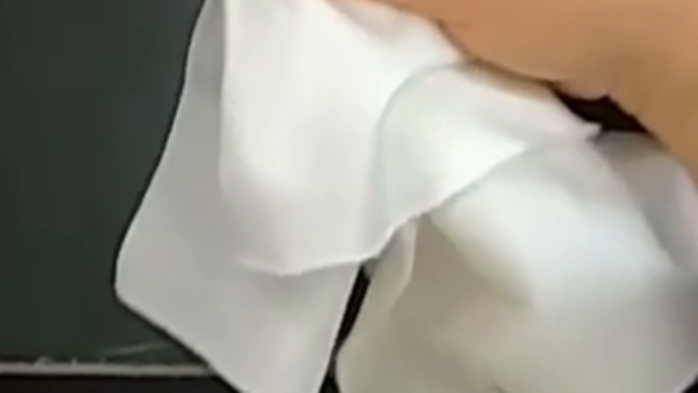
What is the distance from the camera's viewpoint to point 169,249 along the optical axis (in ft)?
1.252

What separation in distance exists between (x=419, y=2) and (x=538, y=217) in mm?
62

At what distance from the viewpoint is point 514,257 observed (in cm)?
33.1

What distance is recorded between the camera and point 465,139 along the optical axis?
33.5 centimetres

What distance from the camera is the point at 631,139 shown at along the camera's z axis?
1.230 ft

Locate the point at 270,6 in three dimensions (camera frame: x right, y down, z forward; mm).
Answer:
(-20, -48, 330)

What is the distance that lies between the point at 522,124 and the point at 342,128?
5.3 centimetres

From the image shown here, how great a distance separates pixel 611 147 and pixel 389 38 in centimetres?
8.2

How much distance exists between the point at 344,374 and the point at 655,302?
106 millimetres

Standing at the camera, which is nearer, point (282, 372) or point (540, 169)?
point (540, 169)

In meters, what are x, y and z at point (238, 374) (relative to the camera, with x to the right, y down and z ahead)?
(-0.031, 0.050, 0.376)

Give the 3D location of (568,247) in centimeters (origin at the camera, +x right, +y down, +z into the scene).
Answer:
(5.4, 1.2, 33.2)

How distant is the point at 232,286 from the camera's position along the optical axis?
371mm

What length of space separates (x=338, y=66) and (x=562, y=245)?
7.1 centimetres

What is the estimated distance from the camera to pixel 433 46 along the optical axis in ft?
1.089

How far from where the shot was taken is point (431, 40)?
33.3cm

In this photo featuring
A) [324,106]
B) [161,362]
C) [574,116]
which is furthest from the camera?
[161,362]

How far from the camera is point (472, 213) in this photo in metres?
0.334

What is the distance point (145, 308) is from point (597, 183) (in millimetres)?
137

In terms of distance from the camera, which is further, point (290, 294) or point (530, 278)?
point (290, 294)

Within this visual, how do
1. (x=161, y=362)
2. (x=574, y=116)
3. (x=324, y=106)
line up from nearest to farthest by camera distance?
(x=324, y=106) < (x=574, y=116) < (x=161, y=362)

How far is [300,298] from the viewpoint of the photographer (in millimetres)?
370
